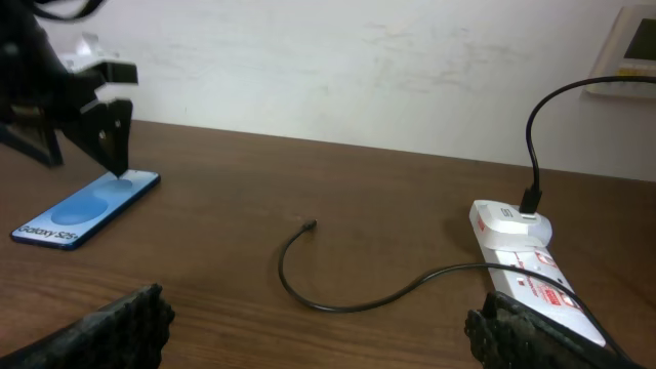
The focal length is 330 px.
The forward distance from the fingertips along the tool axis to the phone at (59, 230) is 22.4cm.
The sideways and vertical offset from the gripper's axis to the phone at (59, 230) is 28.3cm to the left and 11.9cm down.
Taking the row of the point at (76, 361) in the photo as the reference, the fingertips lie above it.
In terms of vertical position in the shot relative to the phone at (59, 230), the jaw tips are further down.
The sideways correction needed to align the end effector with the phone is 28.3cm to the left.
